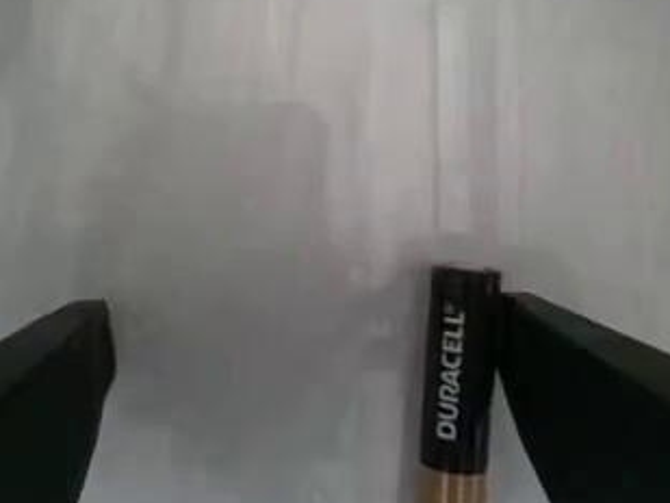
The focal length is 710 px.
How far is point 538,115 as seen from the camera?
0.371 feet

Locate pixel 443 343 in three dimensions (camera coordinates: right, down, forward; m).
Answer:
(0.016, 0.014, 0.109)

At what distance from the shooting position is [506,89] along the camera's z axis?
0.112m

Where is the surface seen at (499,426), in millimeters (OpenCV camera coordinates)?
(25, 27, 117)

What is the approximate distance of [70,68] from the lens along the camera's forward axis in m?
0.099

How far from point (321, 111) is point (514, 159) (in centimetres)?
3.1

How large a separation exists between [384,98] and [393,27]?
11 mm

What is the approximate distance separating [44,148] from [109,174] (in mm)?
10

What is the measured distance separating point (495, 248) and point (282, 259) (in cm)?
3.3

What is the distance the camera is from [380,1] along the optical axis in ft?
0.351

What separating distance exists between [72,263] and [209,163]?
0.025 m

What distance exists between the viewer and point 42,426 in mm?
77

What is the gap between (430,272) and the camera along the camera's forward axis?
0.113 meters

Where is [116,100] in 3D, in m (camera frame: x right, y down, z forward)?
(-0.033, -0.023, 0.101)

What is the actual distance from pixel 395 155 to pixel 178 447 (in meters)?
0.056

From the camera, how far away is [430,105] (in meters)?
0.110

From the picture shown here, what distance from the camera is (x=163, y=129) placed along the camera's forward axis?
0.103 metres

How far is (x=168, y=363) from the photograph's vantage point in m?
0.106
